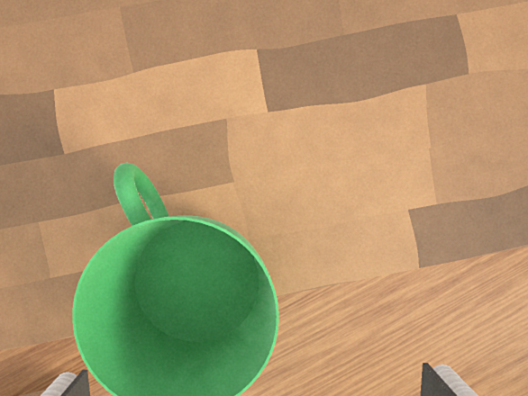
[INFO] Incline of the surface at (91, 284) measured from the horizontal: 89°
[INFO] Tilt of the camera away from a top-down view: 3°
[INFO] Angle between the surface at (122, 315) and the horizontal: 85°
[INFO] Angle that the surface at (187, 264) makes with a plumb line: 90°
